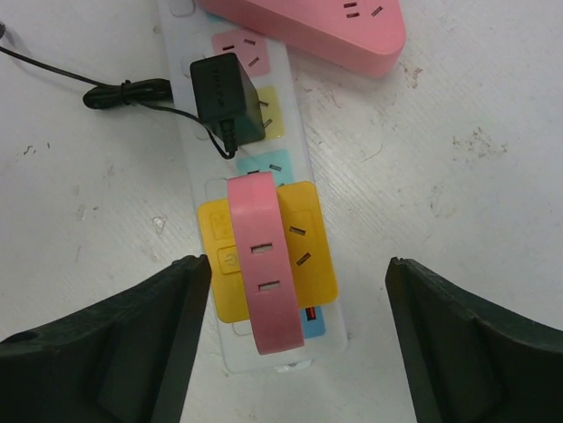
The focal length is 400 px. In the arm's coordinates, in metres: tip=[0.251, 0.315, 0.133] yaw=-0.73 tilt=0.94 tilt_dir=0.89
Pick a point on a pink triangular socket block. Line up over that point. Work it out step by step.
Pink triangular socket block: pixel (349, 30)
Spot straight below the gripper: (297, 263)
Error right in the picture: about 0.023 m
Error up in the picture: about 0.128 m
Picture right, in the arm's axes = (cos(yaw), sin(yaw)) = (cos(-0.73), sin(-0.73)) = (0.745, -0.667)
Picture up, in the arm's axes = (-sin(yaw), cos(yaw)) = (0.667, 0.745)
Move = error right * picture right + error up * picture up = 0.023 * (0.745, -0.667) + 0.128 * (0.667, 0.745) = (0.103, 0.080) m
New position = tip + move = (0.251, 0.315) + (0.103, 0.080) = (0.354, 0.395) m
Length of the move = sqrt(0.103^2 + 0.080^2) = 0.130 m
Lined up already (within 0.02 m)? 0.130 >= 0.02, so no
